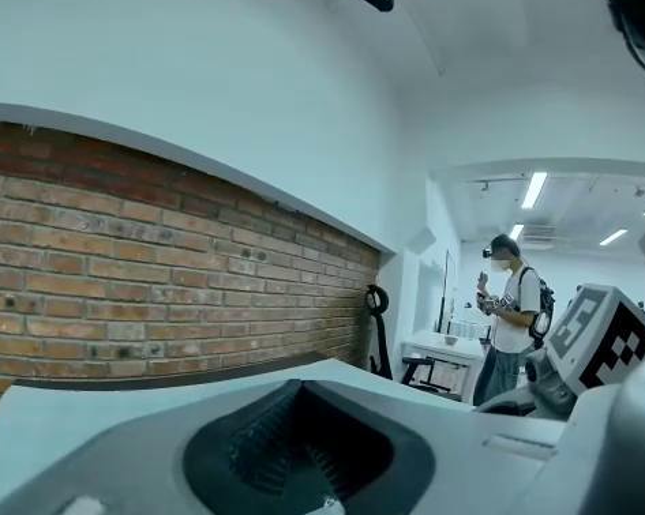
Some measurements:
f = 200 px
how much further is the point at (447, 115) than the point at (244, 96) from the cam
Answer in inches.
Roughly 35.5 inches
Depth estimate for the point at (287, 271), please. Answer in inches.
Roughly 34.3 inches
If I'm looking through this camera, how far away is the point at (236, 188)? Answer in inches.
Roughly 27.2 inches
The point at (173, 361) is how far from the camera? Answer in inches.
Roughly 19.3 inches
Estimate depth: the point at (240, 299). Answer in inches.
Roughly 27.4 inches
